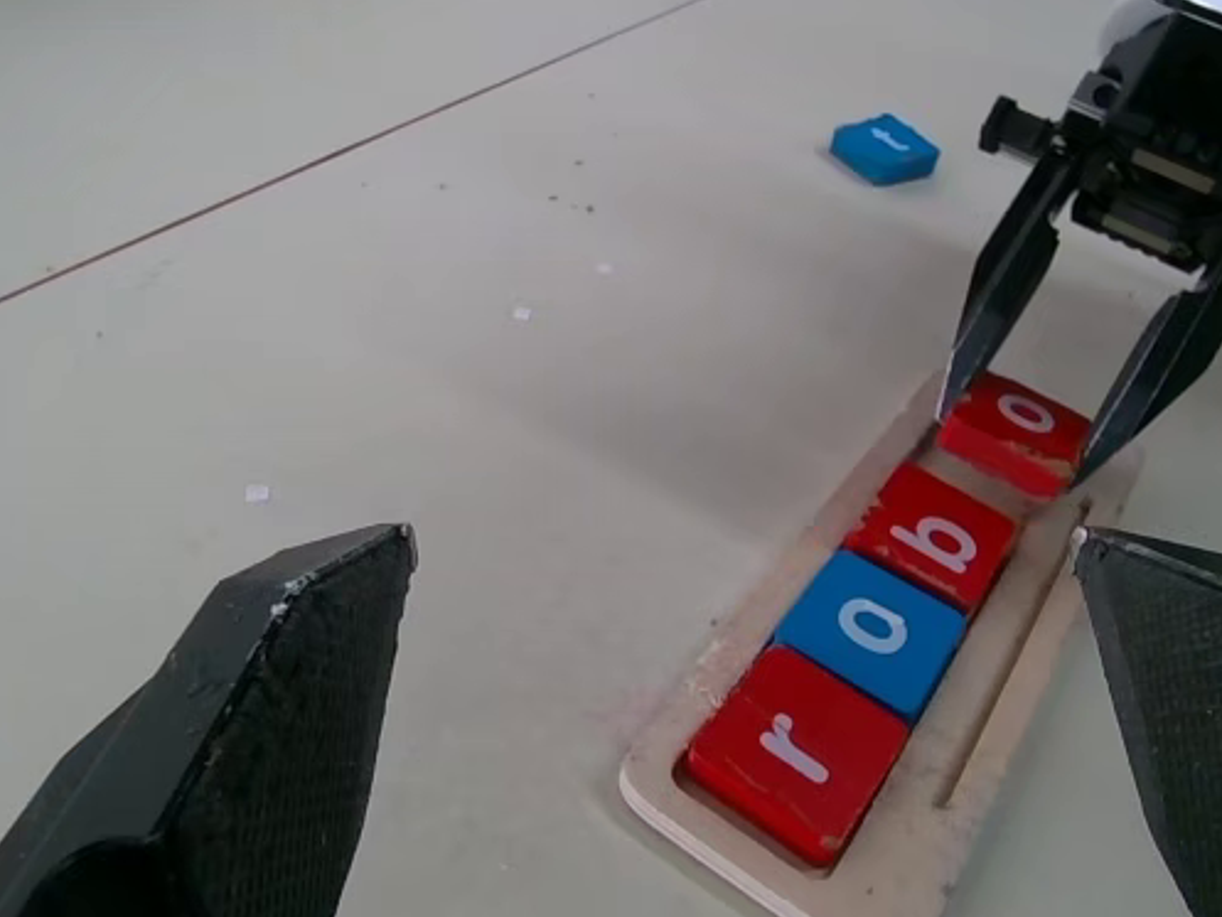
the blue block at (x=879, y=633) width (real):
3.1 centimeters.
